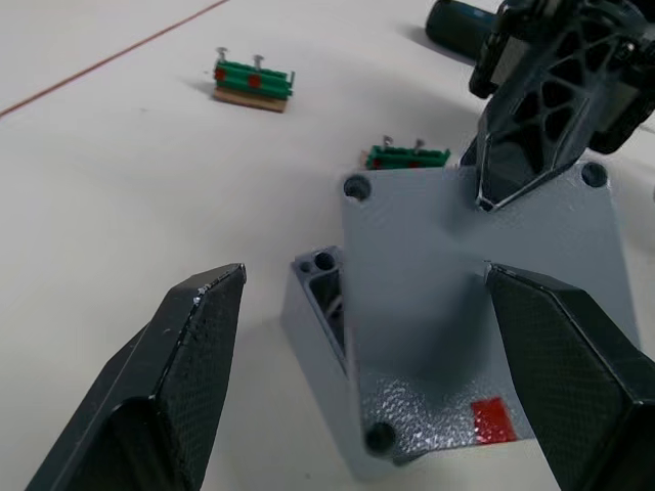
Operator: Depth check: which is nearer the camera, the surface at (634, 105) or the surface at (280, 65)?
a. the surface at (634, 105)
b. the surface at (280, 65)
Robot: a
Operator: Depth check: which is nearer the camera, the surface at (563, 375) or the surface at (227, 15)?
a. the surface at (563, 375)
b. the surface at (227, 15)
Robot: a
Operator: Depth check: which is nearer the camera, the surface at (208, 440) or the surface at (66, 71)?
a. the surface at (66, 71)
b. the surface at (208, 440)
Robot: b
Operator: How far is the surface at (66, 71) from the surface at (208, 440)?
a. 35.2cm
b. 50.2cm
c. 24.7cm
Robot: c
Operator: Give the depth of the surface at (586, 42) relative to the camera.
a. 17.9cm
b. 11.9cm
c. 40.3cm
d. 26.9cm
Robot: b
Operator: Judging from the image, how far is the surface at (227, 15) from the surface at (634, 105)?
a. 28.1cm
b. 18.5cm
Robot: a
